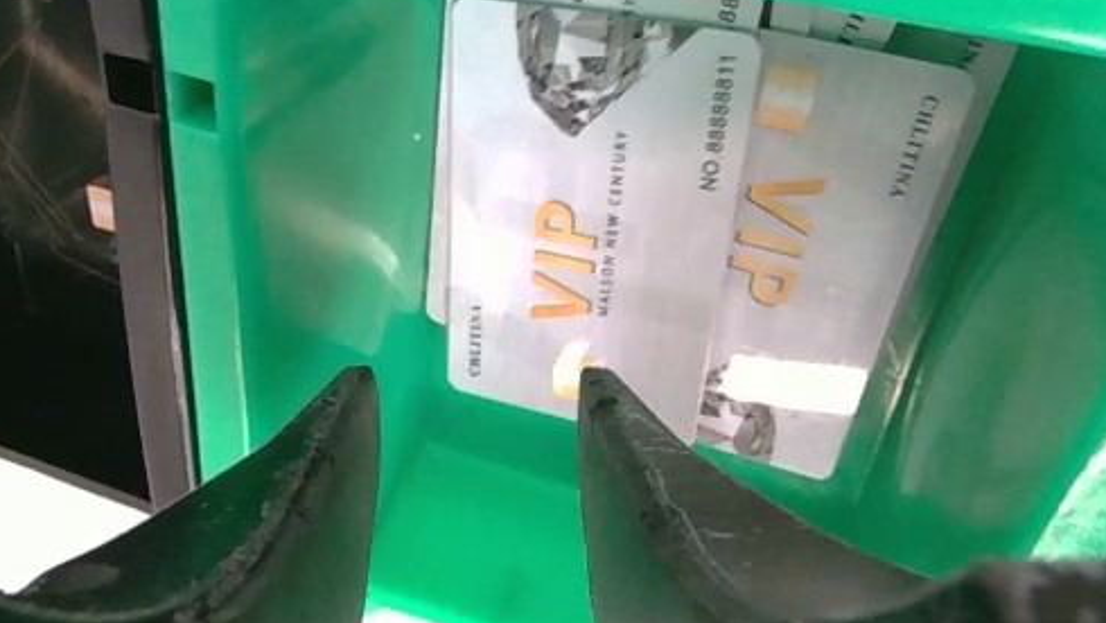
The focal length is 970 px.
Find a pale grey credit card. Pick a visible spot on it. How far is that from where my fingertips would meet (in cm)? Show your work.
Where the fingertips would meet: at (475, 393), depth ≈ 14.9 cm
Pale grey credit card: at (597, 98), depth ≈ 17.1 cm
Ahead = object depth − fingertip depth = 17.1 − 14.9 = 2.2 cm
Right of the fingertips ≈ 2.1 cm
Down from the fingertips ≈ -4.9 cm
Distance = √(ahead² + right² + down²) = √(2.2² + 2.1² + (-4.9)²) = 5.8 cm
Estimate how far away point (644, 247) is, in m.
0.18
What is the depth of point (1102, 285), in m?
0.11
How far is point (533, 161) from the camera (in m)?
0.18
